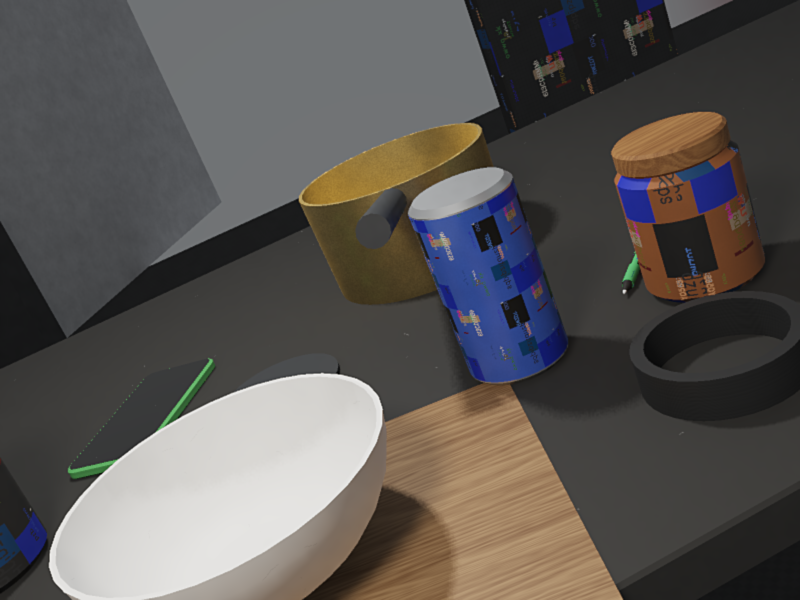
Between the spot at 698,157 and the pot seen at 375,172, which is nearer the lens?
the spot at 698,157
Along the viewing direction, how far away is the can seen at 490,276? No need to be exact.
53 centimeters
How far from the can seen at 490,276 is the spot at 23,122? No need to be exact.
426 centimeters
I want to know how far the jar seen at 688,207 is from the camera. No need to be exact.
54 centimeters
The spot at 173,121 is it farther from camera than the spot at 684,378? Answer yes or no.
yes
What distance is there between the jar seen at 688,207 and the pot seen at 375,172? No need to be exact.
40 centimeters
Of the spot at 768,226 and the spot at 23,122, which sits deeper in the scene?
the spot at 23,122
I need the actual distance from the spot at 490,290 to the spot at 698,157, not the on-screen one. No need to be exact.
14 centimeters
